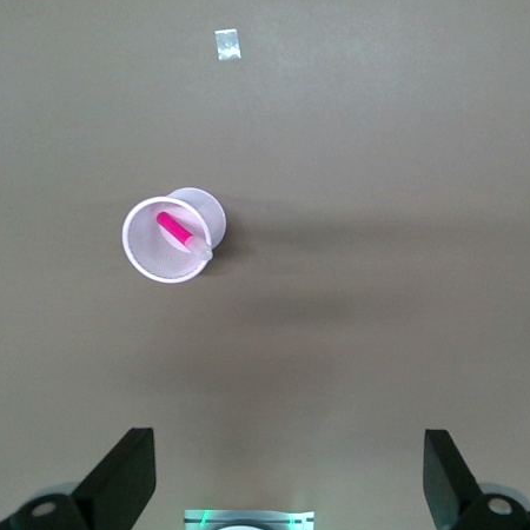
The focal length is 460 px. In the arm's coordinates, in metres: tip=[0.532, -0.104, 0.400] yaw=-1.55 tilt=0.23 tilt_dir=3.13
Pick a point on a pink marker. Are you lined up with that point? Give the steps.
Pink marker: pixel (194, 245)
Going straight down, the gripper lands at: (313, 209)
Error right in the picture ≈ -0.117 m
Error up in the picture ≈ -0.014 m
Picture right, in the arm's axes = (cos(yaw), sin(yaw)) = (cos(-1.55), sin(-1.55)) = (0.021, -1.000)
Picture up, in the arm's axes = (-sin(yaw), cos(yaw)) = (1.000, 0.021)
Move = error right × picture right + error up × picture up = -0.117 × (0.021, -1.000) + (-0.014) × (1.000, 0.021) = (-0.016, 0.117) m
Target = tip + move = (0.532, -0.104) + (-0.016, 0.117) = (0.516, 0.013) m
Length of the move = √((-0.016)² + 0.117²) = 0.118 m
Lined up (within 0.02 m)? 0.118 ≥ 0.02, so no
